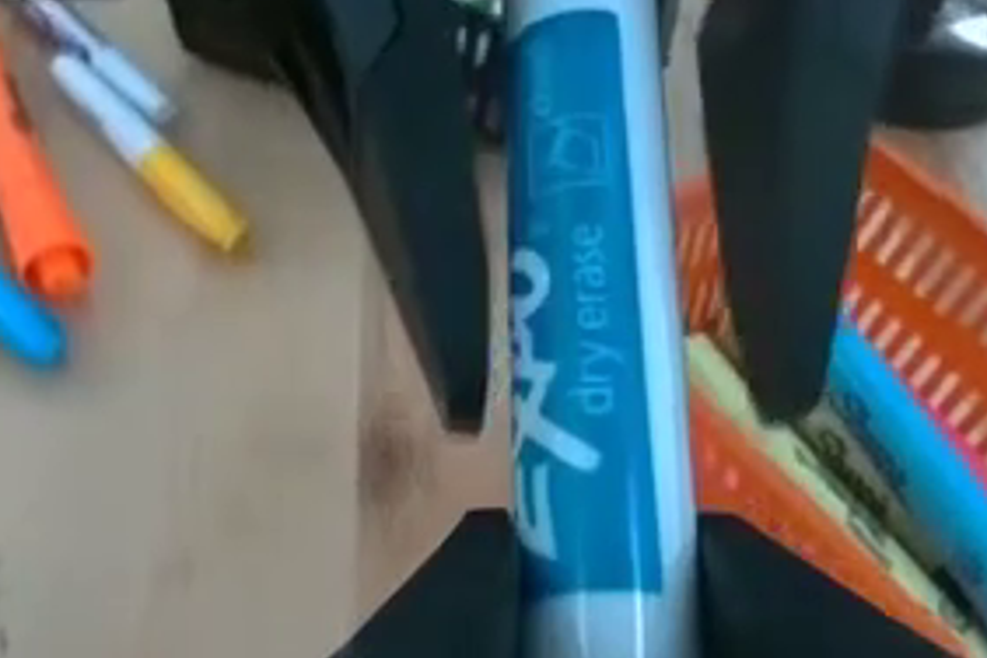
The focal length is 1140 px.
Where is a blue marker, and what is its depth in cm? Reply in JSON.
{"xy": [582, 386], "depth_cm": 10.1}
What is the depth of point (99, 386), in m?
0.269
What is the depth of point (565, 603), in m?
0.093
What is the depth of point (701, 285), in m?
0.300
